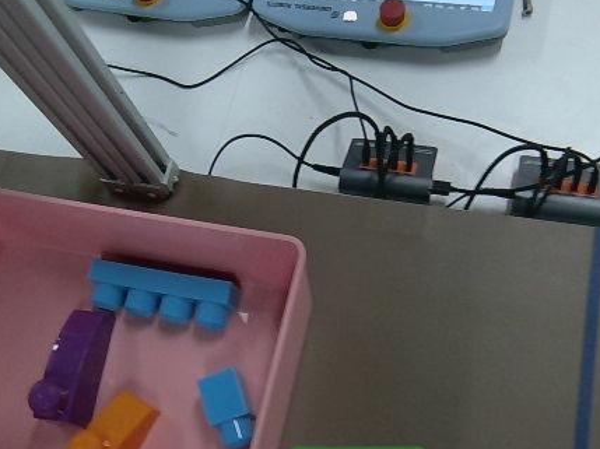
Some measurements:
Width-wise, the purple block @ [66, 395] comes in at 1.7 inches.
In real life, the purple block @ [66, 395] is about 3.6 inches long.
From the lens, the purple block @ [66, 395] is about 19.6 inches away.
